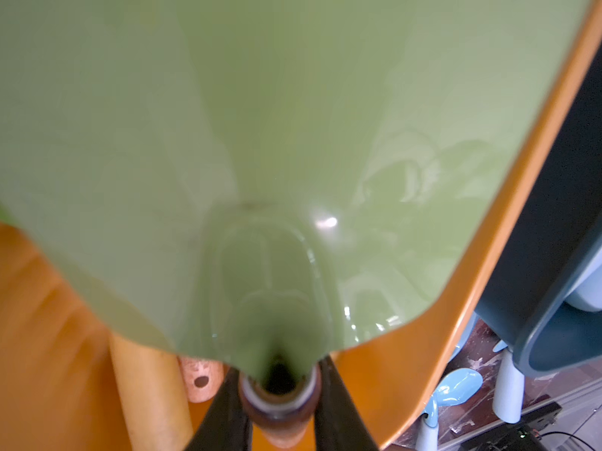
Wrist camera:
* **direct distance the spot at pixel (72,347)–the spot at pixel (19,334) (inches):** 1.0
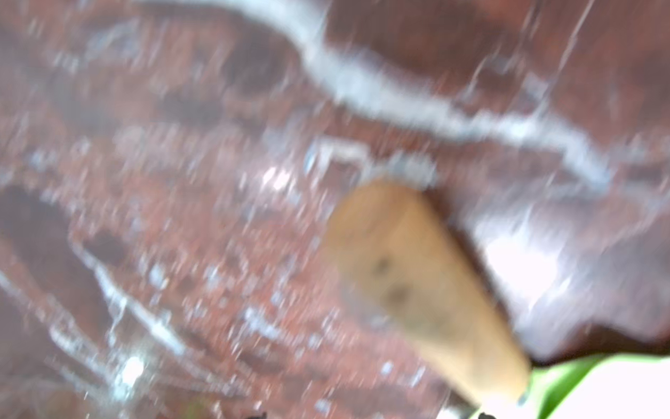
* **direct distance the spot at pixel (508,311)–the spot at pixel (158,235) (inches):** 4.7
